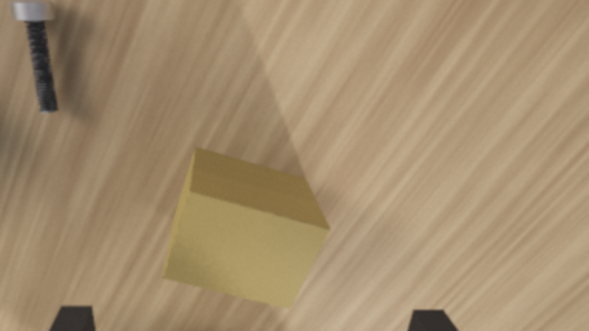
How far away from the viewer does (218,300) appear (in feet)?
0.521

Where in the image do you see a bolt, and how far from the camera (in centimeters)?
(39,48), 10.3 centimeters

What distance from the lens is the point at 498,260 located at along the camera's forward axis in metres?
0.174

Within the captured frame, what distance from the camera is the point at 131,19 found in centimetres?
11.2

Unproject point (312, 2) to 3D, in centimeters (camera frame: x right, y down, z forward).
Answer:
(0.3, -4.8, 12.1)

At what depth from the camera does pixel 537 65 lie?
5.64 inches

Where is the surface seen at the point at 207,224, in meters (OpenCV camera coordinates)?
(-0.025, 0.016, 0.106)

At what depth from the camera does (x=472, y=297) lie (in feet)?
0.590

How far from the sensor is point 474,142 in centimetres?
15.0

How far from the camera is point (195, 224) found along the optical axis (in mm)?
105

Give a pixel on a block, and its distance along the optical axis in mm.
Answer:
(244, 230), 108 mm

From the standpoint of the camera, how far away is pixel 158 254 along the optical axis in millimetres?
145
